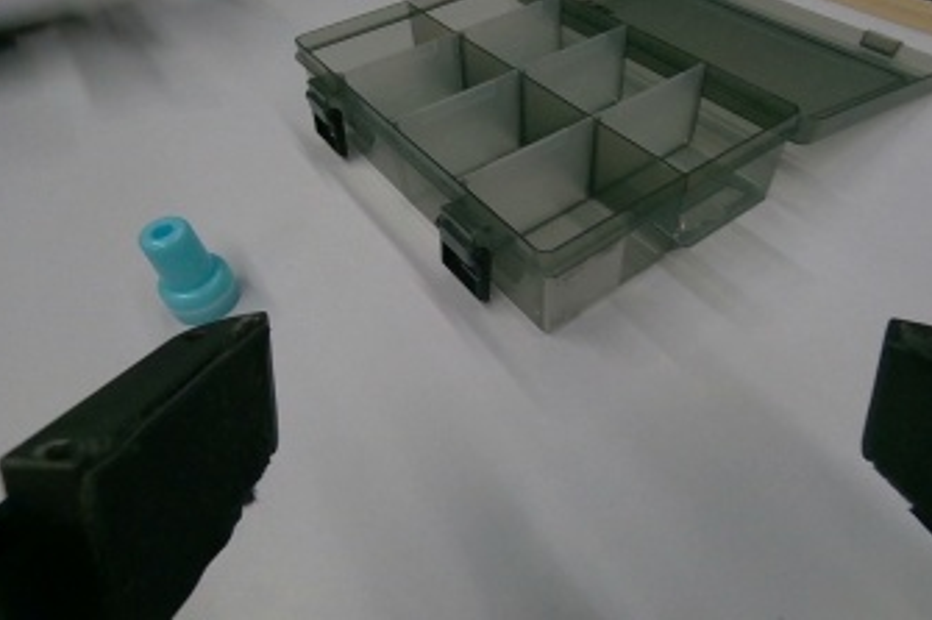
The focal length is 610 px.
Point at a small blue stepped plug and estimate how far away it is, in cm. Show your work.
Pixel: (196, 284)
Edge pixels: (159, 294), (206, 250)
Span in pixels = sqrt((206 - 159)^2 + (294 - 250)^2) = 64 px
True span ≈ 2.4 cm
Distance from the camera = focal length * true span / span in pixels = 610 * 2.4 / 64 = 22.9 cm
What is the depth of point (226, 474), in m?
0.074
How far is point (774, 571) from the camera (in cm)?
15.9
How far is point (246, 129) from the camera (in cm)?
32.1
